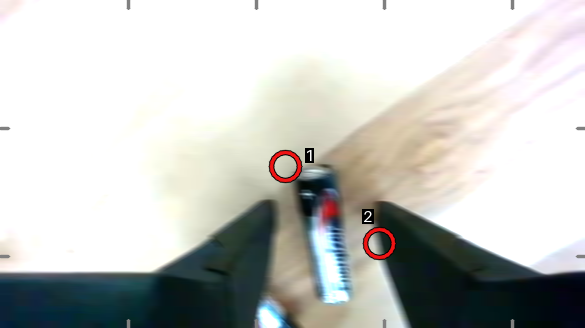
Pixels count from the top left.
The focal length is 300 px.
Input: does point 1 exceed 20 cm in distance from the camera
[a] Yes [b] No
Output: b
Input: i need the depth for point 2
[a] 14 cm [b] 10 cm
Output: b
